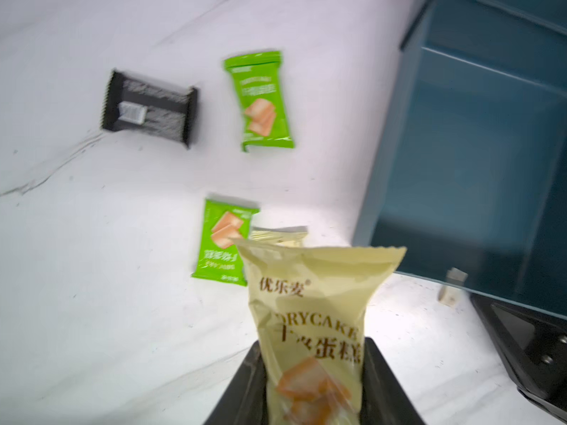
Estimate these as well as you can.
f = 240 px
the black packet seen at (x=149, y=108) z distance from camera: 0.23 m
distance from the surface at (x=62, y=370) to the black packet seen at (x=149, y=108): 0.26 m
direct distance the surface at (x=38, y=155)–the surface at (x=279, y=41): 0.24 m
the surface at (x=62, y=370) depth (from camera): 0.26 m
camera range to the surface at (x=424, y=397): 0.23 m
